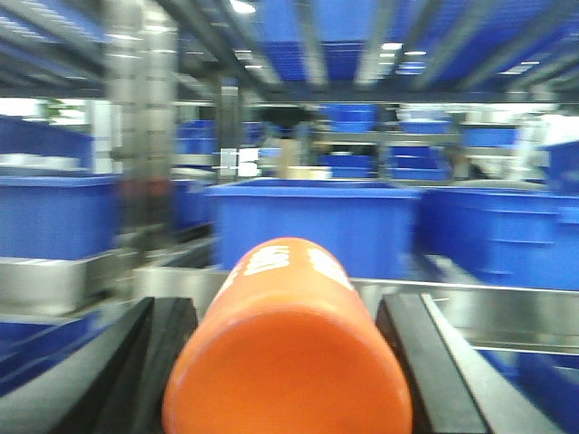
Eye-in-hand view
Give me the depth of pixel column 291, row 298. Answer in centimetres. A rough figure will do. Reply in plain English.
The depth of pixel column 291, row 298 is 8 centimetres.
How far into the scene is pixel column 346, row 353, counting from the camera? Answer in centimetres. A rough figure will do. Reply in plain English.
The camera sees pixel column 346, row 353 at a depth of 8 centimetres.
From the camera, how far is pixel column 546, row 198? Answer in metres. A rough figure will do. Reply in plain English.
From where the picture was taken, pixel column 546, row 198 is about 0.70 metres away.
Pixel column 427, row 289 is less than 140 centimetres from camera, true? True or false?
True.
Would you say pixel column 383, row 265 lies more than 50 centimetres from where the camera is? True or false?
True.
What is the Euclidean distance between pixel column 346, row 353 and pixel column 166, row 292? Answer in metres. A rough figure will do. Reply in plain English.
Pixel column 166, row 292 lies at a distance from pixel column 346, row 353 of about 0.71 metres.
